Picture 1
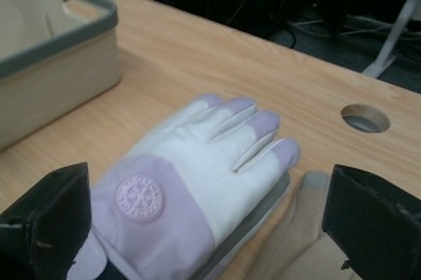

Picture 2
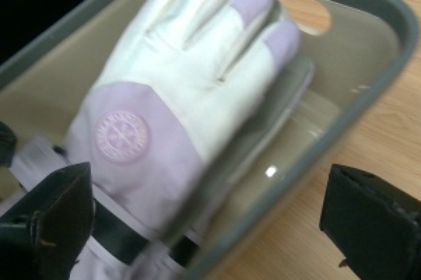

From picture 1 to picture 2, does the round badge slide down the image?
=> No.
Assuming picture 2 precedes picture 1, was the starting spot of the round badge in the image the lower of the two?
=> No.
